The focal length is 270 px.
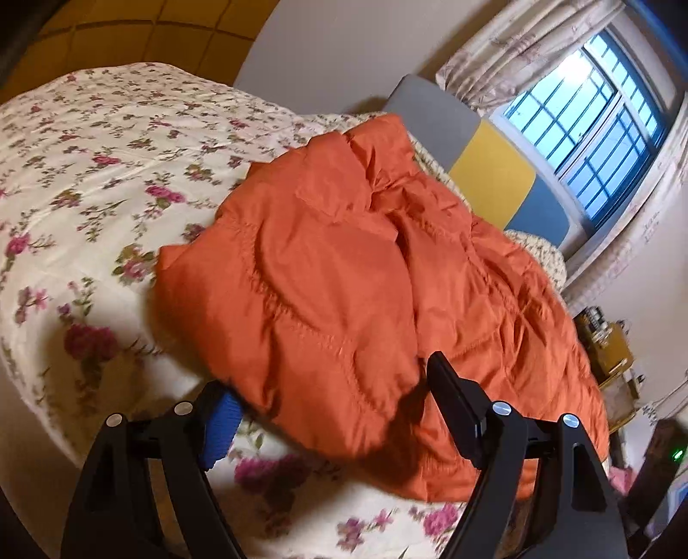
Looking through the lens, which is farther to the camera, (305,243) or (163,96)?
(163,96)

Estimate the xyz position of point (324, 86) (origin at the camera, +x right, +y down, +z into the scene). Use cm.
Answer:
(-11.0, -111.0, 115.5)

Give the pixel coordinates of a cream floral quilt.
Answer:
(86, 142)

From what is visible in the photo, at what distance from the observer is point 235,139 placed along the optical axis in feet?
0.900

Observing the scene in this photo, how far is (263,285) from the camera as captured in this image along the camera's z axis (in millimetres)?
93

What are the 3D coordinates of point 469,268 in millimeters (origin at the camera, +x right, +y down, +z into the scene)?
(84, -13, 165)

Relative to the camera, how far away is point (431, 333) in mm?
121

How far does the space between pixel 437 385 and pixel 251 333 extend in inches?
2.92

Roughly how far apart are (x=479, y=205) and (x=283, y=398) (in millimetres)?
1196

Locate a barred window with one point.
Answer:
[602,116]

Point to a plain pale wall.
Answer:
[336, 52]

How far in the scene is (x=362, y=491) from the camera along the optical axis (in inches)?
4.20

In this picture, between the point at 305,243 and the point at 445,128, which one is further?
the point at 445,128

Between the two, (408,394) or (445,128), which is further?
(445,128)

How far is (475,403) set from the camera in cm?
7.6

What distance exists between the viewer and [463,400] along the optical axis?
79mm

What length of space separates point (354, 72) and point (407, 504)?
1.594 m

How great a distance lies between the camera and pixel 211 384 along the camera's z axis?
0.275ft

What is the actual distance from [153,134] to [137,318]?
9.52 inches

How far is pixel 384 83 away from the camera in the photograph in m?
1.079
